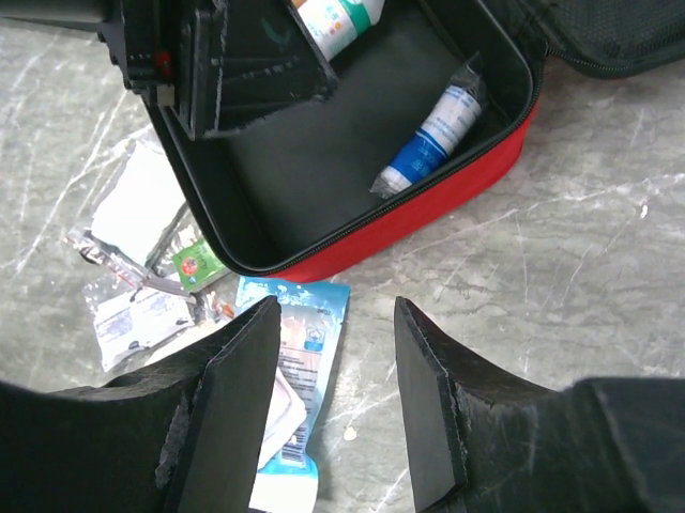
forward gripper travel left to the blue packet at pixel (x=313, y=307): 9.9 centimeters
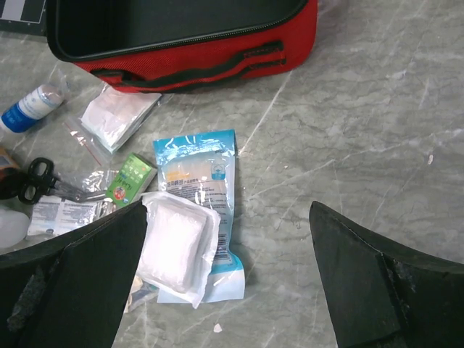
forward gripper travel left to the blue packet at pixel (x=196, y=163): 12.3 centimeters
